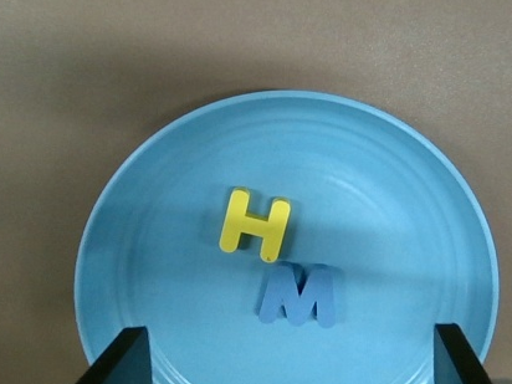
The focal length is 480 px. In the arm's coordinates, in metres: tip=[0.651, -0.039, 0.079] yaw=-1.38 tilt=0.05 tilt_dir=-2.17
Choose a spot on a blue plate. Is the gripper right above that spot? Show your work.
Blue plate: pixel (423, 178)
Going straight down, the gripper lands at: (296, 252)
Gap right in the picture ≈ 0.061 m
Gap up in the picture ≈ 0.038 m
Picture right, in the arm's axes = (cos(yaw), sin(yaw)) = (cos(-1.38), sin(-1.38)) = (0.190, -0.982)
Picture up, in the arm's axes = (-sin(yaw), cos(yaw)) = (0.982, 0.190)
Move = gap right × picture right + gap up × picture up = 0.061 × (0.190, -0.982) + 0.038 × (0.982, 0.190) = (0.049, -0.053) m
Goal = tip + move = (0.651, -0.039) + (0.049, -0.053) = (0.700, -0.092) m
Distance to move = √(0.049² + (-0.053)²) = 0.072 m
Lined up (within 0.02 m)? 0.072 ≥ 0.02, so no
